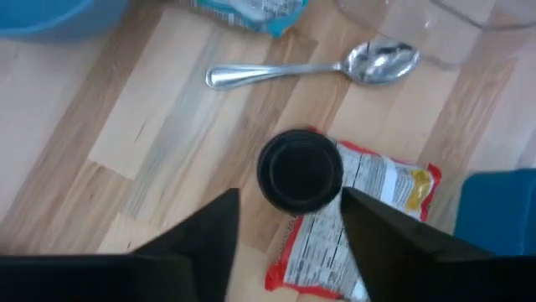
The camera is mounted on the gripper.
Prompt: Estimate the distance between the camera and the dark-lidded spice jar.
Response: ~0.140 m.

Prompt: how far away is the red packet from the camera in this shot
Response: ~0.209 m.

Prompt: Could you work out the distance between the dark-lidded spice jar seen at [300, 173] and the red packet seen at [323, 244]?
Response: ~0.095 m.

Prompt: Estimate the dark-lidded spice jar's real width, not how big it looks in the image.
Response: ~0.045 m.

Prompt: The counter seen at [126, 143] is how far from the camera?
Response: ~0.237 m.

